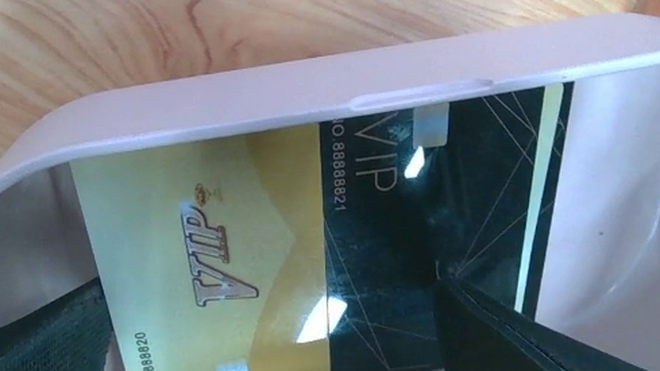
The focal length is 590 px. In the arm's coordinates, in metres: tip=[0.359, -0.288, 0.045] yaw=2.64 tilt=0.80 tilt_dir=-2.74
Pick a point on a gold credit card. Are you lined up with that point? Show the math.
Gold credit card: at (205, 207)
Where the gripper would land if lowered vertically: (278, 288)
Error right in the image ≈ -0.022 m
Error up in the image ≈ 0.025 m
Image right, in the arm's axes = (cos(yaw), sin(yaw)) = (cos(2.64), sin(2.64)) = (-0.877, 0.481)
Image up, in the arm's axes = (-sin(yaw), cos(yaw)) = (-0.481, -0.877)
Move = error right * image right + error up * image up = -0.022 * (-0.877, 0.481) + 0.025 * (-0.481, -0.877) = (0.007, -0.033) m
Target = tip + move = (0.359, -0.288) + (0.007, -0.033) = (0.366, -0.321) m
Length of the move = sqrt(0.007^2 + (-0.033)^2) = 0.034 m
Lined up (within 0.02 m)? 0.034 >= 0.02, so no
